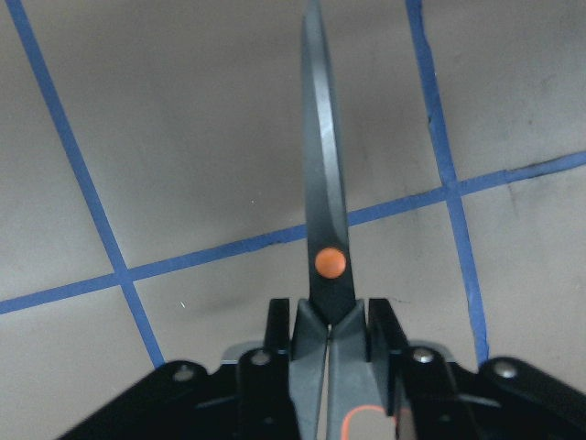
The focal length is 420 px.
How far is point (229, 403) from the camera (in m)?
0.10
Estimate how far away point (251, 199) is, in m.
0.29
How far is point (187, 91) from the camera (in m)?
0.28
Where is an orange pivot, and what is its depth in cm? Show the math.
Position in the image: (330, 258)
Opposite edges: (330, 247), (330, 279)
Size in the image = 279 − 247 = 32 px
Real size ≈ 1.0 cm
Depth = focal length × real size ÷ size in the image = 420 × 1.0 ÷ 32 = 13.1 cm
